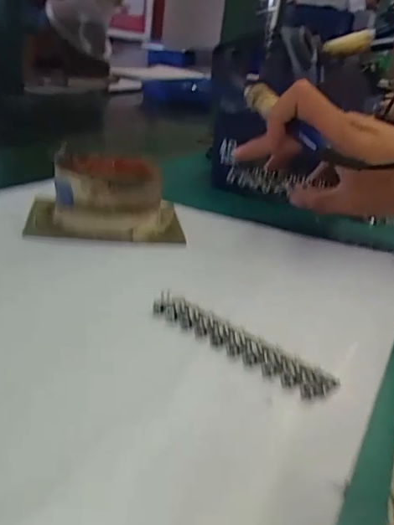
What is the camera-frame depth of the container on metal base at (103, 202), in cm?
39.7
